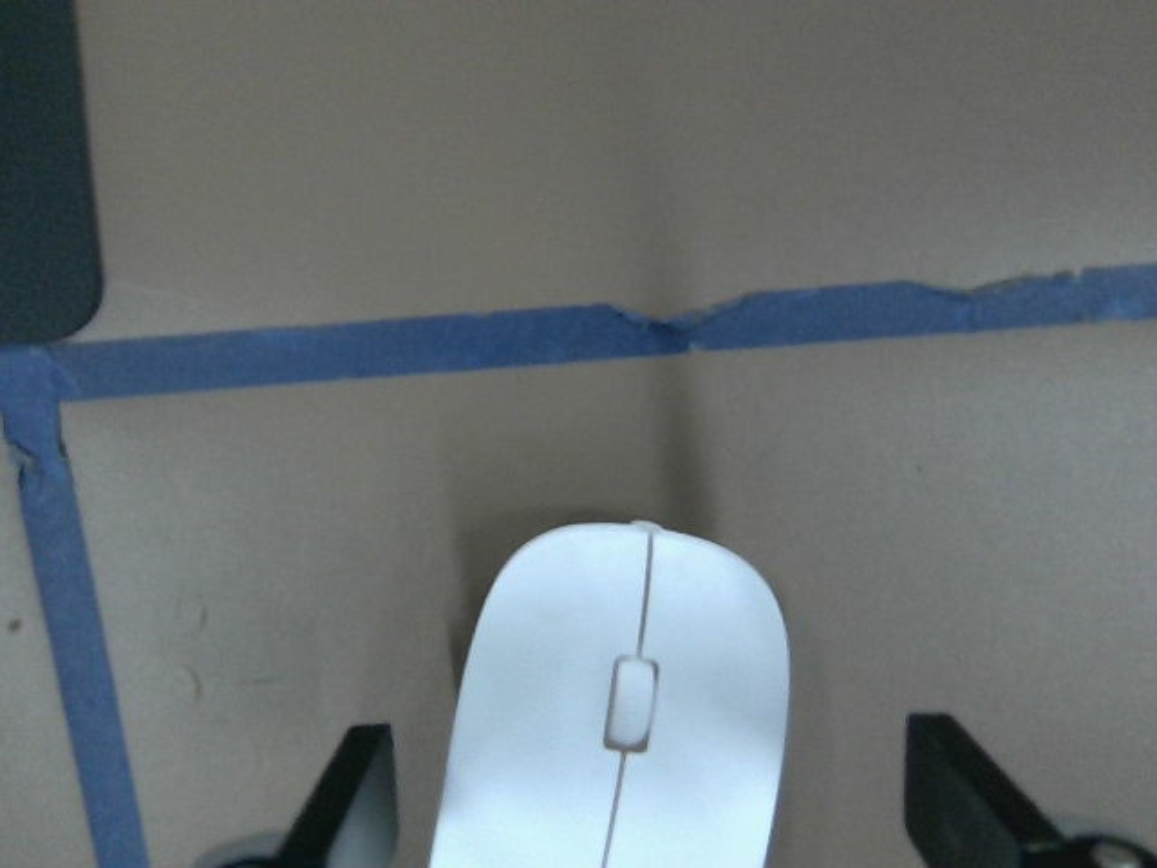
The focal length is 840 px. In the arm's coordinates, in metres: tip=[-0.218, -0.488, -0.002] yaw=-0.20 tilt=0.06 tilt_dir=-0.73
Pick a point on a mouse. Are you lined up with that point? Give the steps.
Mouse: at (615, 722)
Where the gripper would land: (644, 736)
Gap right in the image ≈ -0.007 m
Gap up in the image ≈ 0.013 m
Image right, in the arm's axes = (cos(yaw), sin(yaw)) = (cos(-0.20), sin(-0.20)) = (0.980, -0.199)
Image up, in the arm's axes = (-sin(yaw), cos(yaw)) = (0.199, 0.980)
Move = gap right × image right + gap up × image up = -0.007 × (0.980, -0.199) + 0.013 × (0.199, 0.980) = (-0.004, 0.014) m
Goal = tip + move = (-0.218, -0.488) + (-0.004, 0.014) = (-0.222, -0.474) m
Distance to move = √((-0.004)² + 0.014²) = 0.015 m
Lined up (within 0.02 m)? 0.015 < 0.02, so yes
